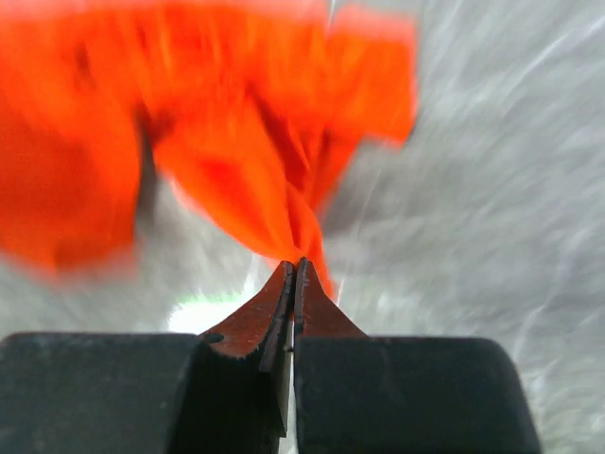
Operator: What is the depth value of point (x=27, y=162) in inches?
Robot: Around 12.1in.
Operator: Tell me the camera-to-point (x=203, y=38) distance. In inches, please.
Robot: Around 11.7in.
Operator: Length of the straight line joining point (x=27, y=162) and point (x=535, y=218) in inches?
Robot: Around 16.4in.
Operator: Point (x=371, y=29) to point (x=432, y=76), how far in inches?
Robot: Around 2.5in.
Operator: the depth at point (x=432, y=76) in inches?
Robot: Around 12.0in.
